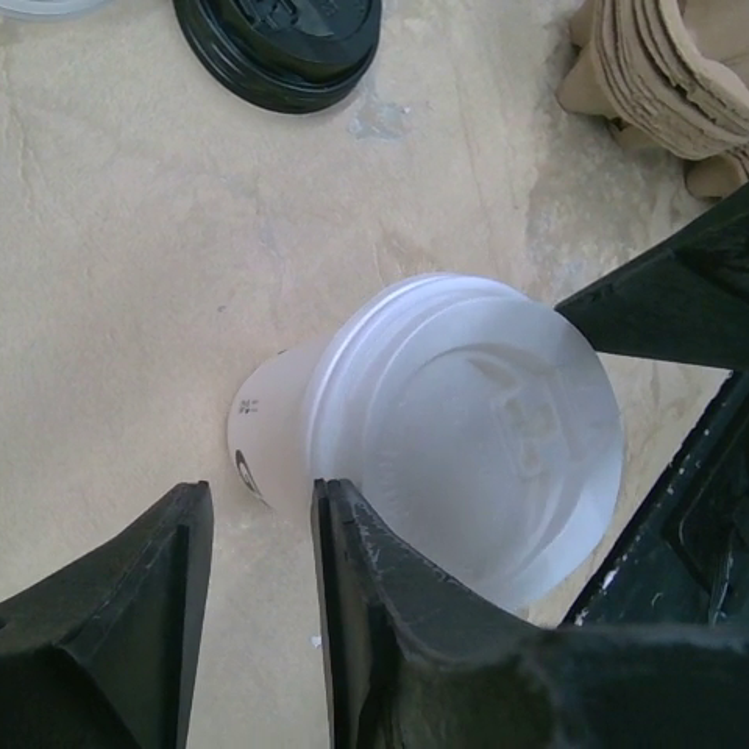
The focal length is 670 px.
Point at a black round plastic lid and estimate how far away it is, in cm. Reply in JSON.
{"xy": [287, 50], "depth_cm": 25.6}
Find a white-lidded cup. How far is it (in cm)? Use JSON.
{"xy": [443, 404], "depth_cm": 15.7}
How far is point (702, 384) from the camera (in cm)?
39.5
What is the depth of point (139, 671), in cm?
8.7
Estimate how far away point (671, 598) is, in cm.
36.2
